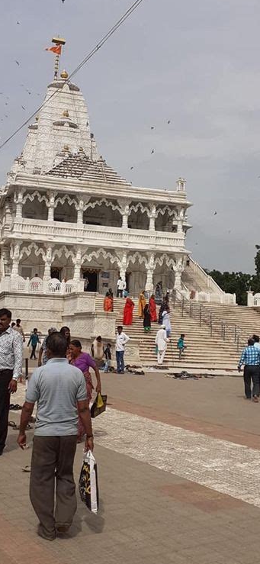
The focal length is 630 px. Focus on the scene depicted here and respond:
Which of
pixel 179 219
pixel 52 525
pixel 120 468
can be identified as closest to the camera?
pixel 52 525

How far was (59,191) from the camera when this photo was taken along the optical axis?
137 ft

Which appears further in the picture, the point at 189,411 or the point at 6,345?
the point at 189,411

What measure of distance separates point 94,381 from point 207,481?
10783 mm

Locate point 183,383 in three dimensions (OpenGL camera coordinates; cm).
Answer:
(155, -294, -1849)

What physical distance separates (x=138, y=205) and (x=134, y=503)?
39.1m

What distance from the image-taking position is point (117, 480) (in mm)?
6890

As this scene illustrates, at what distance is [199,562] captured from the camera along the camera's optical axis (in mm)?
4710

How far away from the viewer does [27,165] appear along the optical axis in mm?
52847

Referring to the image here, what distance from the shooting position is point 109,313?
2471 cm

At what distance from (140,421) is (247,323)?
21314 mm

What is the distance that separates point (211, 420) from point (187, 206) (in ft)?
113

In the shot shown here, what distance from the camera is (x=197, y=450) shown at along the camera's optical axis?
872cm

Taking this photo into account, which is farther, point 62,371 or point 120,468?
point 120,468

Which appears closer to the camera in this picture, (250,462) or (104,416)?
(250,462)

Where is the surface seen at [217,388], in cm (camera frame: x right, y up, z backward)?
(245, -296, -1782)

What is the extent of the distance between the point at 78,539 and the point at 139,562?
64 cm

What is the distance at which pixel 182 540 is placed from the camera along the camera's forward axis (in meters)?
5.14

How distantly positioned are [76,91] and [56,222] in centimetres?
2031

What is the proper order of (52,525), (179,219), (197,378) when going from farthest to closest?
(179,219) → (197,378) → (52,525)

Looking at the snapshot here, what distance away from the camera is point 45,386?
16.9 ft

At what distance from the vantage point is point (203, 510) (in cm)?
602

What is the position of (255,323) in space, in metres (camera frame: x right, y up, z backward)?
(6.28, -2.09, -31.73)
